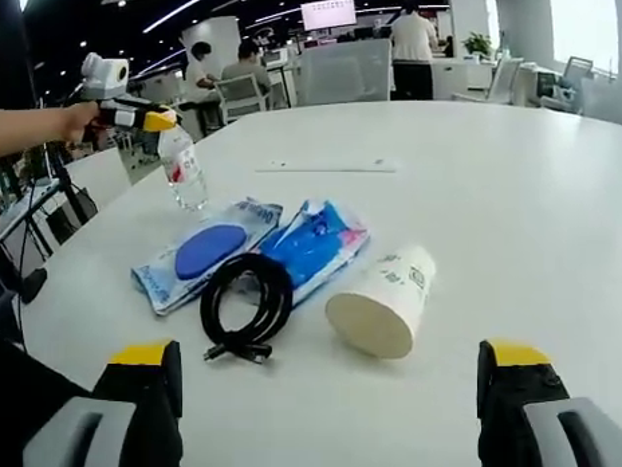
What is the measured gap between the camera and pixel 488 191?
38.4 centimetres

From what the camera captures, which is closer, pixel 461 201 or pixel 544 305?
pixel 544 305

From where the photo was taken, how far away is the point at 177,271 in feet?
1.139

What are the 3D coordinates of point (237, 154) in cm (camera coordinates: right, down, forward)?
(-19.5, -20.7, 72.0)

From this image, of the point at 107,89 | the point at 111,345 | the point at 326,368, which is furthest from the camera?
the point at 107,89

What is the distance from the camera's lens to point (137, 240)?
45.5cm

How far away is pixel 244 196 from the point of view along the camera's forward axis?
505mm

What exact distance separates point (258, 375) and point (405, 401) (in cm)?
12.7

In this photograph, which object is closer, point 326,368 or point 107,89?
point 326,368

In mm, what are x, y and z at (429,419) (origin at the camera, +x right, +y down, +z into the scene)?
(87, 141, 167)

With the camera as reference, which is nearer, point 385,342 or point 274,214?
point 385,342

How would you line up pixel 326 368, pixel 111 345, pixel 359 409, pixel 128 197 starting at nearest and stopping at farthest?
1. pixel 359 409
2. pixel 326 368
3. pixel 111 345
4. pixel 128 197

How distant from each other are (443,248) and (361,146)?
1.200ft

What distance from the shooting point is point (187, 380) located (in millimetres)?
228

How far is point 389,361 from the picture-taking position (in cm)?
21.6

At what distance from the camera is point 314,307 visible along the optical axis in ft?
0.918

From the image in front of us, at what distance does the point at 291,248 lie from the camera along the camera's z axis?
326 millimetres

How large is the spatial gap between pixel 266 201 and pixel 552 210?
1.545 feet

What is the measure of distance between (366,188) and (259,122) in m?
0.716

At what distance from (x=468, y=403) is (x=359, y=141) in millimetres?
578

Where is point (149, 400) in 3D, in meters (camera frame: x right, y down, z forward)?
(-0.049, 0.051, 0.065)

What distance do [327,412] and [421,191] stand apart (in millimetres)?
342

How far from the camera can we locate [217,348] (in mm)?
244
